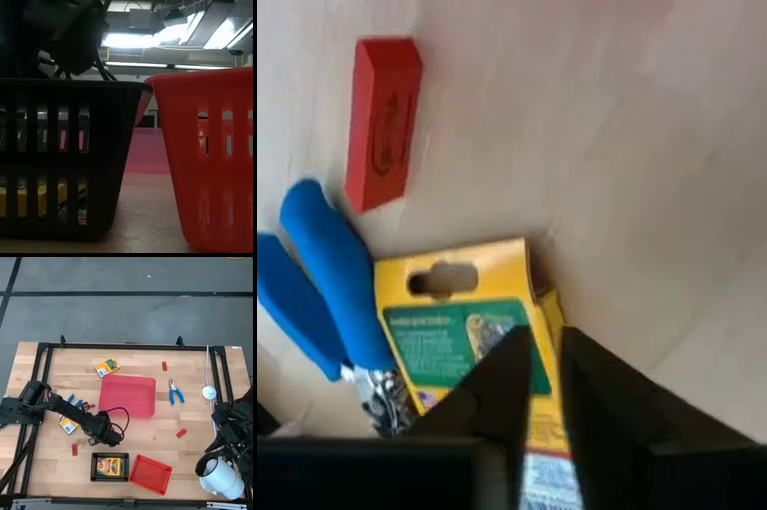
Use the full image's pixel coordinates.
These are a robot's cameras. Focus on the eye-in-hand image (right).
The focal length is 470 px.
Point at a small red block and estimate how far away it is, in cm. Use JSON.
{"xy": [386, 123], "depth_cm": 13.1}
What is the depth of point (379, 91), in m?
0.12
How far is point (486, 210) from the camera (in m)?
0.14
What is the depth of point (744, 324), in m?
0.11
